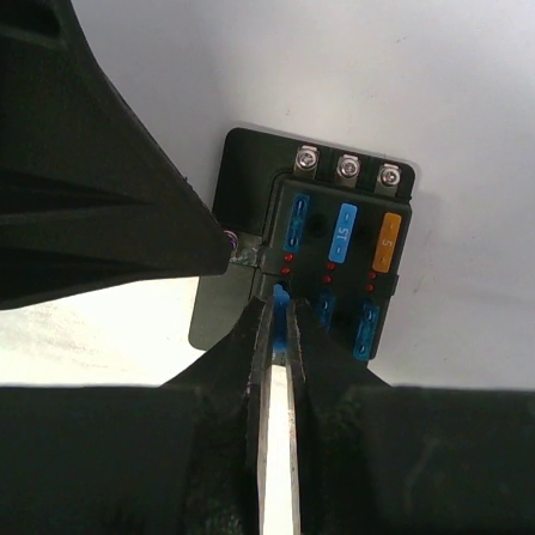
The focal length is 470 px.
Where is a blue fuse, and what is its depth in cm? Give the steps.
Location: (345, 224)
Endpoints: (335, 262), (349, 205)
Apparent span = √((349 - 335)² + (262 - 205)²) = 59 px
True span ≈ 2.0 cm
Distance from the camera = focal length × true span / apparent span = 470 × 2.0 / 59 = 15.9 cm
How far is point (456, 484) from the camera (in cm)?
2.9
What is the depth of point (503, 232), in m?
0.181
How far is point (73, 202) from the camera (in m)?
0.115
